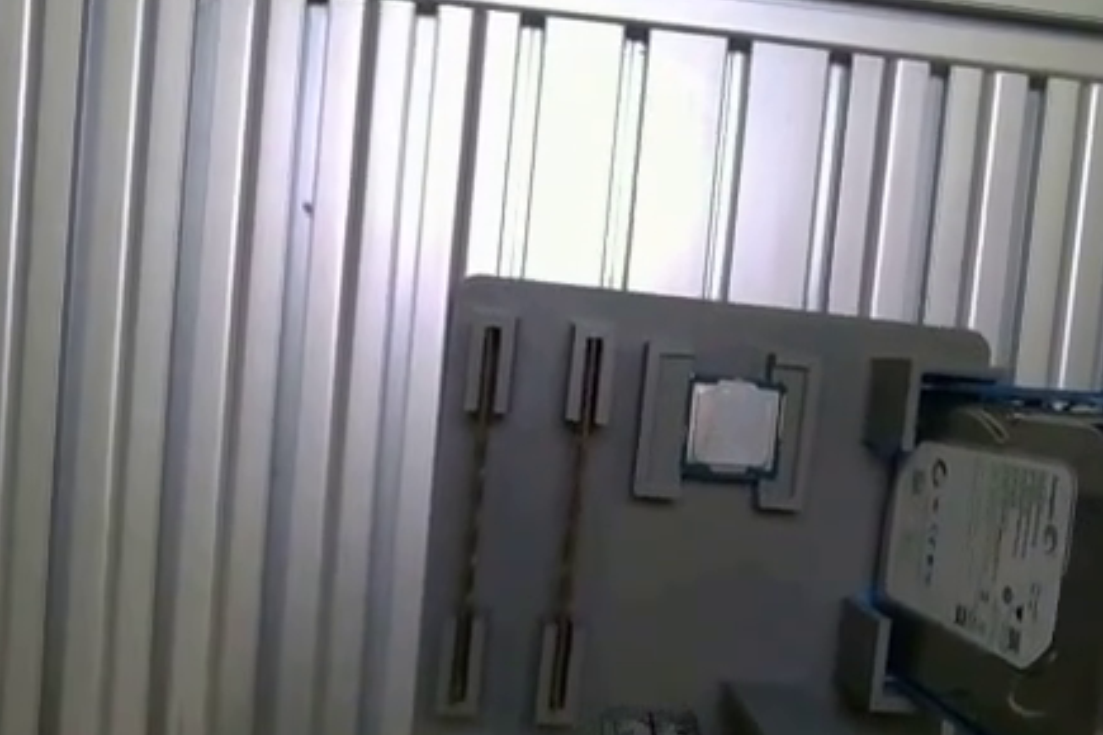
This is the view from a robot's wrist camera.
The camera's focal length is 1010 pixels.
Prompt: Based on the image, is the chip at (728, 427) more than 0.07 metres across?
[A] Yes
[B] No
Response: B

Prompt: Please say which way the chip at (728, 427) must be moved horizontally for it to be centred in this photo.
[A] right
[B] left
Response: B

